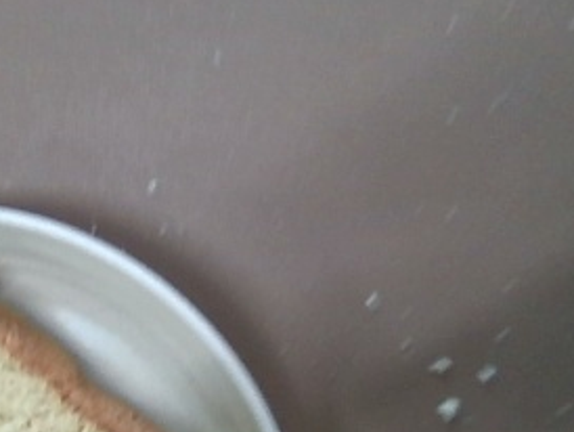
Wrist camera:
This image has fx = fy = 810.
What is the depth value of pixel (17,181) in inches? Answer: 9.7 in
Tell me how far it is between pixel (17,181) and pixel (290,416). Answer in inches. Answer: 4.4 in
Let me know the depth of pixel (562,108). Answer in inches. Answer: 9.1 in
Estimate how far pixel (216,344) lies from pixel (218,275) in the physical scene. Answer in inches. Answer: 1.3 in
